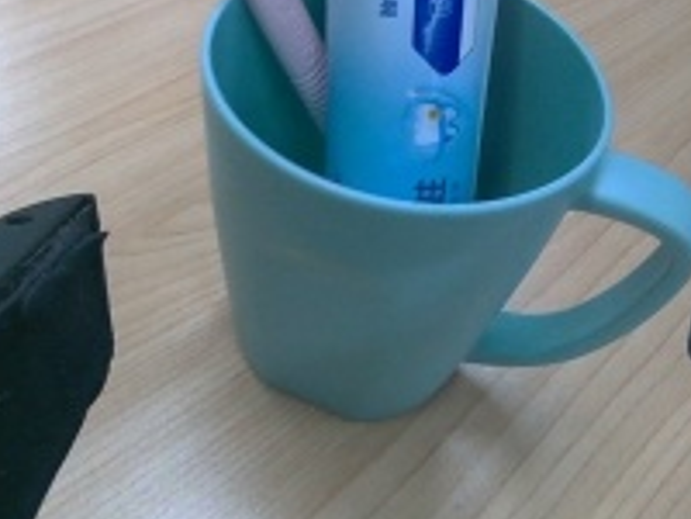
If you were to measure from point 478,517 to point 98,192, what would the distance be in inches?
6.31

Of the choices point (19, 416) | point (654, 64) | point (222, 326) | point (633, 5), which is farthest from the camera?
point (633, 5)

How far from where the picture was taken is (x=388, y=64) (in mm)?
157

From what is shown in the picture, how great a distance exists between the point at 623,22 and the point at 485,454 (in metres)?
0.25

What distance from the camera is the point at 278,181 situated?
13.9 centimetres

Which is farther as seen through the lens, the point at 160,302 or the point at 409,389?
the point at 160,302

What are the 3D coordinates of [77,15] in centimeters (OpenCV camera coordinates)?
(-11.2, -10.2, 31.3)

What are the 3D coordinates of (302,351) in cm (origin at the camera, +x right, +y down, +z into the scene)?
(-1.1, 2.3, 19.0)

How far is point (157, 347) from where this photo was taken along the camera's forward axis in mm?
223

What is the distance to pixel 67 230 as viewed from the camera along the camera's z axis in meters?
0.09

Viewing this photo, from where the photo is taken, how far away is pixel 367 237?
14.1 cm

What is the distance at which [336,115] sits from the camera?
0.17 metres

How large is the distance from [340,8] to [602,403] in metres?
0.14

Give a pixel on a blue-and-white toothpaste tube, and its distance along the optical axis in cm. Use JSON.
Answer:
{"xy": [405, 5], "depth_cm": 15.1}

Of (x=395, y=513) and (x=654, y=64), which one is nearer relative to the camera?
(x=395, y=513)

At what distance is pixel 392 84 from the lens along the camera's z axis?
0.16m

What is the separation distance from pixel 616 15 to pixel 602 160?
25.2cm

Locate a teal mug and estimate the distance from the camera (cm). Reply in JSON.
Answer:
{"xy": [385, 264], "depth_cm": 14.8}

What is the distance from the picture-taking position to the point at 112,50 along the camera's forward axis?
0.30 meters
